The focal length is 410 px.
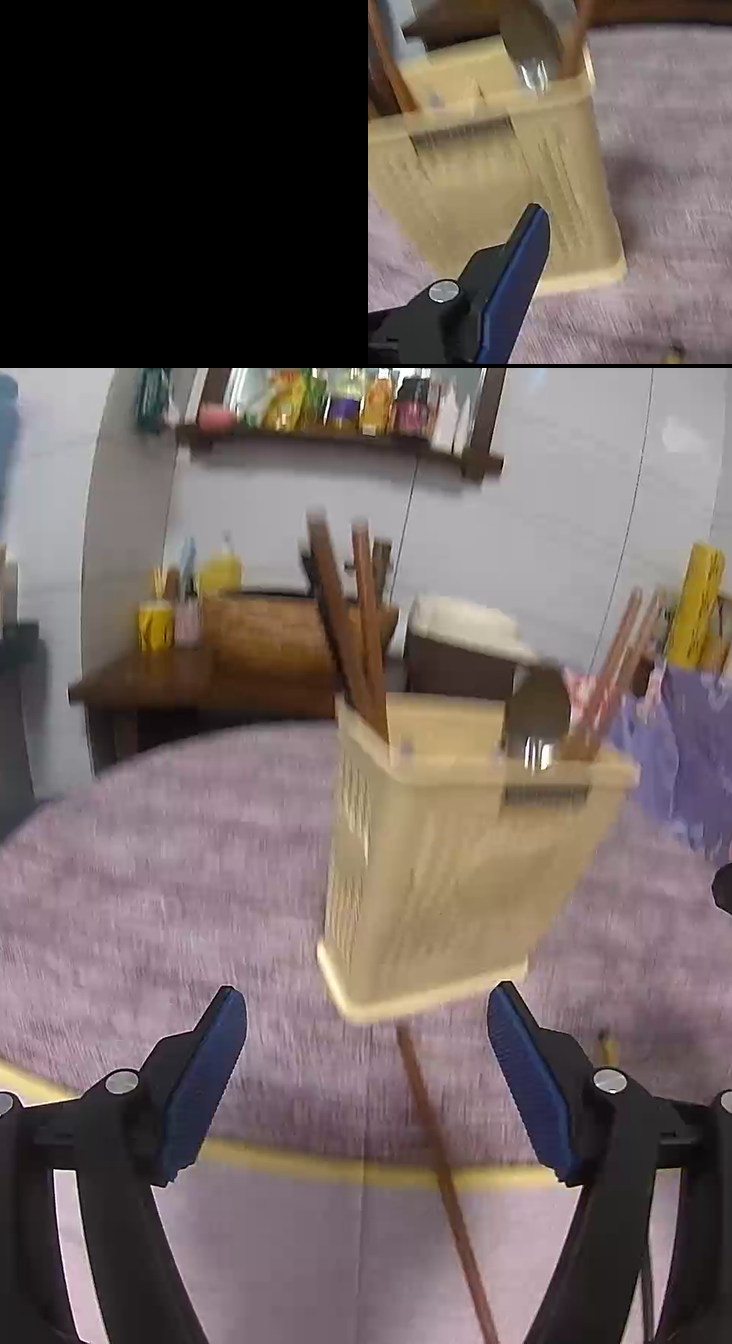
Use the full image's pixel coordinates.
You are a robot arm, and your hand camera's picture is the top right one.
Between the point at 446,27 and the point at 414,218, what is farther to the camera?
the point at 446,27

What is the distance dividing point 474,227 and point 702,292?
14.9 centimetres

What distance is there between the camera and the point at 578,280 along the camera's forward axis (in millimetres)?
280

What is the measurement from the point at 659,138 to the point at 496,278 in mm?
311

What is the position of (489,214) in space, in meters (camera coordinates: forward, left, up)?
(0.229, 0.034, -0.018)

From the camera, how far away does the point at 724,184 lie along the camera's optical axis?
12.29 inches

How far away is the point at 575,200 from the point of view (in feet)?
0.735

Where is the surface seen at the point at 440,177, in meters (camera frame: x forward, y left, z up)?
(0.210, 0.057, 0.000)

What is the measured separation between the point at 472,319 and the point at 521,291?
0.067 feet

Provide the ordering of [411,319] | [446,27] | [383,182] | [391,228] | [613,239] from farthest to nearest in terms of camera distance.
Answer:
[446,27] > [391,228] > [613,239] > [383,182] > [411,319]

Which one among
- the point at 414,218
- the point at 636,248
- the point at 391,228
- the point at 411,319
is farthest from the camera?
the point at 391,228

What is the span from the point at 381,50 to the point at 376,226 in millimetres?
202

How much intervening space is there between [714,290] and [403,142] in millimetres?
206

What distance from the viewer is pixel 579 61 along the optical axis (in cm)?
20.5

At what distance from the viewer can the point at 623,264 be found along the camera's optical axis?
281mm

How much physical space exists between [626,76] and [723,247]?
0.269m

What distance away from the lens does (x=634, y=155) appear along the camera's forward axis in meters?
0.366

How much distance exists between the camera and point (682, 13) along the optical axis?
0.637m

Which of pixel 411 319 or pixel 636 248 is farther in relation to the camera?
pixel 636 248

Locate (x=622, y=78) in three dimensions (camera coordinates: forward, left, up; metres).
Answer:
(0.468, -0.084, 0.121)

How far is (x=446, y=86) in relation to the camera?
248 mm

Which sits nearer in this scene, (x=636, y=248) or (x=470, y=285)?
(x=470, y=285)

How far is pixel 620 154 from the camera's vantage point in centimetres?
37.3
